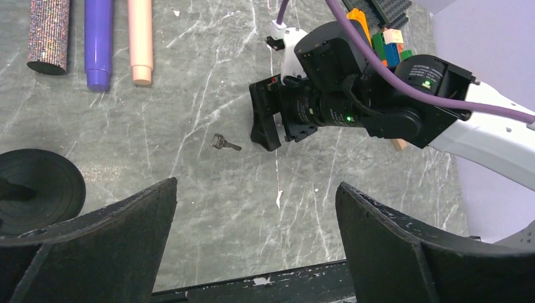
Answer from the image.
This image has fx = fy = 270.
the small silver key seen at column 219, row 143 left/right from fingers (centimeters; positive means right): -7.3
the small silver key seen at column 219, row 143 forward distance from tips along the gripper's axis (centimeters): 21.4
